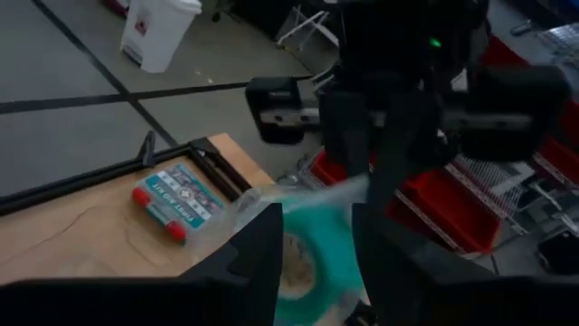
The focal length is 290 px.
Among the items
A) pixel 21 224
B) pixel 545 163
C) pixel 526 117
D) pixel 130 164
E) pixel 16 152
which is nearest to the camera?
pixel 526 117

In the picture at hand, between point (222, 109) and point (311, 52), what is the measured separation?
10.358ft

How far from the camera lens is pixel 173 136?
1941mm

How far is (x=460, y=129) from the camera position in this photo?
0.612ft

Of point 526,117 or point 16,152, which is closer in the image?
point 526,117

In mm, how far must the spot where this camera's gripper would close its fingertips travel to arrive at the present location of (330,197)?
33

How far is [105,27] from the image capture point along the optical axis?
2.34 m

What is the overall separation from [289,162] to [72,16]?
2.01 m

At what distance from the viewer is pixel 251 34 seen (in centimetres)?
450.7

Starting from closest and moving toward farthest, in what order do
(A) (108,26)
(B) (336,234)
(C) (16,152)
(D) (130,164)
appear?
(B) (336,234) < (D) (130,164) < (C) (16,152) < (A) (108,26)

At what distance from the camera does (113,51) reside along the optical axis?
2.20 meters

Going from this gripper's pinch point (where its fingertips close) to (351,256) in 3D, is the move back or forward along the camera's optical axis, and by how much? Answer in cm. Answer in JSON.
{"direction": "forward", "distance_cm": 2.7}

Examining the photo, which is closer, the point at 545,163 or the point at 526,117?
the point at 526,117

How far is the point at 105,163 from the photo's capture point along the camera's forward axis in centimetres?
148.9

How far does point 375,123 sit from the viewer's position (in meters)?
0.19

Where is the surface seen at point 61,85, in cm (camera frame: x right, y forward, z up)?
(-132.8, 167.5, 46.3)

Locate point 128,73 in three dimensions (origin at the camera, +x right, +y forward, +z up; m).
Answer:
(-1.185, 2.119, 0.670)

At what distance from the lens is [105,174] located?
1.750 ft

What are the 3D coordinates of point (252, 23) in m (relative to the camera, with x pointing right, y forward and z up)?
(-0.620, 4.697, 2.297)

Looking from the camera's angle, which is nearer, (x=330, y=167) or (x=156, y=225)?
(x=156, y=225)

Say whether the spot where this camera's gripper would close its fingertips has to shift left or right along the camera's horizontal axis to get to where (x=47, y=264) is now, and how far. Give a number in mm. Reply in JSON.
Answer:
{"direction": "left", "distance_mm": 350}

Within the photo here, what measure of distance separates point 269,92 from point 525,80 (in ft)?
0.50

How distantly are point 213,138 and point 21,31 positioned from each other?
1874 millimetres

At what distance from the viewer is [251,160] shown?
851 mm

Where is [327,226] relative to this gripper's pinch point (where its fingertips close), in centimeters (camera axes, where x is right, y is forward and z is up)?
(0.6, 2.6, -0.9)

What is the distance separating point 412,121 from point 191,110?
2.30 m

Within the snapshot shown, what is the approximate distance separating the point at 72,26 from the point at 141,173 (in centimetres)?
222.4
